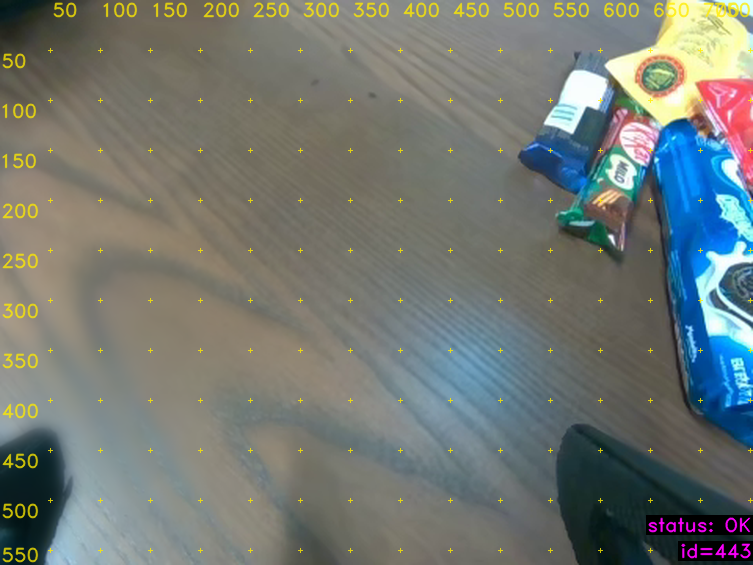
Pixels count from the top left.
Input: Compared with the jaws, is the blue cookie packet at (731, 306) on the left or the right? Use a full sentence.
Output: Relative to the end effector, the blue cookie packet at (731, 306) falls on the right.
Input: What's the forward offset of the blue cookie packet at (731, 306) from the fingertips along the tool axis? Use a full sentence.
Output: Along the gripper's pointing direction, the blue cookie packet at (731, 306) lies ahead of the fingertips by 118 mm.
